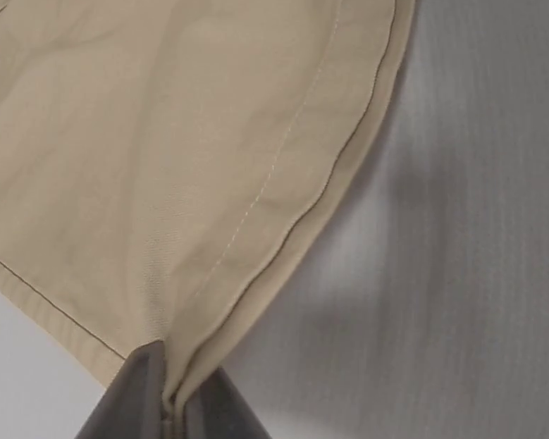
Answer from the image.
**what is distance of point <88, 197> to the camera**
approximately 15.0 centimeters

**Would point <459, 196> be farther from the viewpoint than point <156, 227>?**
no

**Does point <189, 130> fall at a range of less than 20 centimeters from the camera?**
yes

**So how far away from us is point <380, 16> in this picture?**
approximately 10.9 centimeters

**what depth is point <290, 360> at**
approximately 11.4 centimeters

